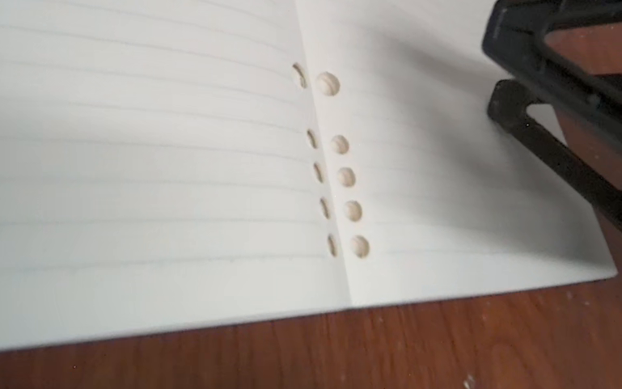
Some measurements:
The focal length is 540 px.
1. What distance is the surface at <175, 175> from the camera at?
13.5 cm.
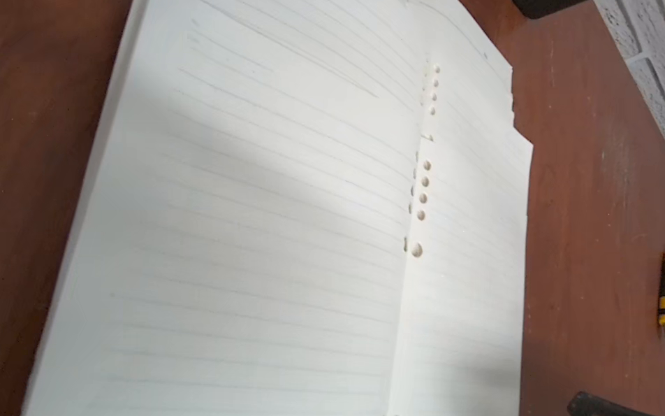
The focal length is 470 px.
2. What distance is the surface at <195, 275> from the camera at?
20.2 cm.
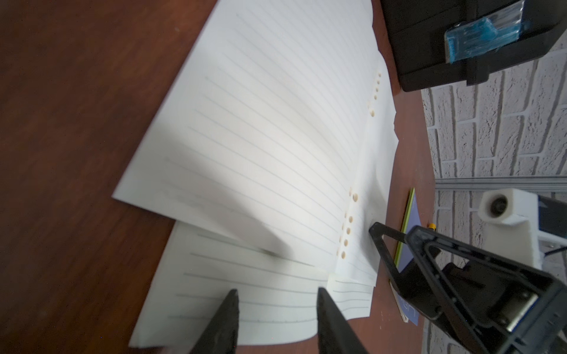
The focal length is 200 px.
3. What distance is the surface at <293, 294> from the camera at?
13.7 cm.
